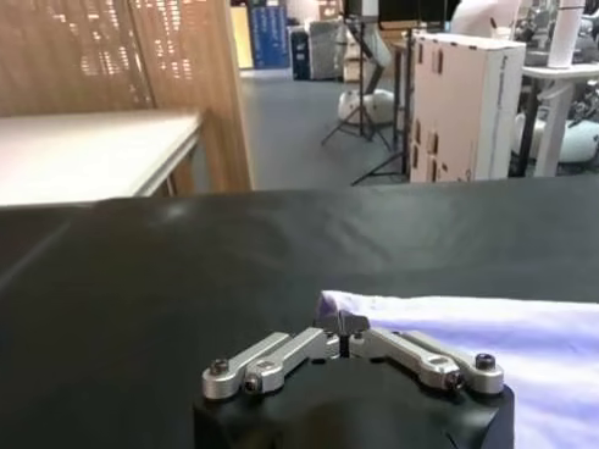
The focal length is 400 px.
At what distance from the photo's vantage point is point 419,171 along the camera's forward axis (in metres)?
1.78

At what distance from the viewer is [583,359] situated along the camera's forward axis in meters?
0.24

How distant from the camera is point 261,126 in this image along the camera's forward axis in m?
3.98

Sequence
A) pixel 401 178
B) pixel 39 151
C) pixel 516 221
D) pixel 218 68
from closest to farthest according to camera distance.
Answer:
pixel 516 221 → pixel 39 151 → pixel 218 68 → pixel 401 178

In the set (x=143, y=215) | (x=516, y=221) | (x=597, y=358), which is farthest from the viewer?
(x=143, y=215)

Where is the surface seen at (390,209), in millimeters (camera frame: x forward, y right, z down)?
(449, 104, -17)

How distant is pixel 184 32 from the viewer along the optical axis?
98.9 centimetres

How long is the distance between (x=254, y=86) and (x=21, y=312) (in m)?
5.98

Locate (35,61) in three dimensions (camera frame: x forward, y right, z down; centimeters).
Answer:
(116.5, -73.9, -45.7)

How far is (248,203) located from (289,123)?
11.908 feet

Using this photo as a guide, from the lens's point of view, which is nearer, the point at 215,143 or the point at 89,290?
the point at 89,290

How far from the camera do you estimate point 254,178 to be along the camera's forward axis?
1.04 m

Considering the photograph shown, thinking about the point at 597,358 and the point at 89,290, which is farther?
the point at 89,290

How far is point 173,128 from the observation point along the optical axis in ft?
2.85

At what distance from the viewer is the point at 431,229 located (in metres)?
0.40

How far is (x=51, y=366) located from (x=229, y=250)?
171 millimetres

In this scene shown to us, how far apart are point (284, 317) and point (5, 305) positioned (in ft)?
0.80

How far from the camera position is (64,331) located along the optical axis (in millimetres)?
318

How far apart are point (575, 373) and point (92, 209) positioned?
52.0 cm

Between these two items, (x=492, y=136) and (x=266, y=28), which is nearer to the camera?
(x=492, y=136)

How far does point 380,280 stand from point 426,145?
142.2cm

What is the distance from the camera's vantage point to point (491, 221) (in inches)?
16.06

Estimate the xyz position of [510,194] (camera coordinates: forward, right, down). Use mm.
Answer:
(460, 251, -35)
